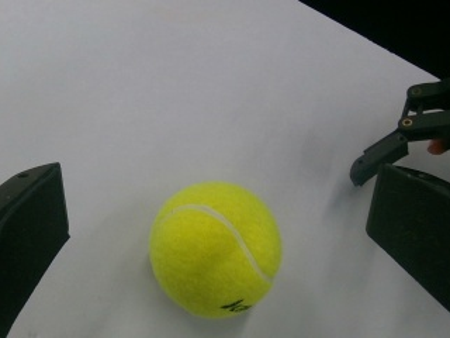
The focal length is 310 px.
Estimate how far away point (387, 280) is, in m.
0.207
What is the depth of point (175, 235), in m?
0.133
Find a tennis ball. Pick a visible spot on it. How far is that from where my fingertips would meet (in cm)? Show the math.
Where the fingertips would meet: at (211, 174), depth ≈ 11.2 cm
Tennis ball: at (214, 249), depth ≈ 12.7 cm
Ahead = object depth - fingertip depth = 12.7 - 11.2 = 1.5 cm
Right of the fingertips ≈ 0.3 cm
Down from the fingertips ≈ 3.2 cm
Total distance = √(ahead² + right² + down²) = √(1.5² + 0.3² + 3.2²) = 3.5 cm
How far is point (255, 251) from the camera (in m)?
0.130
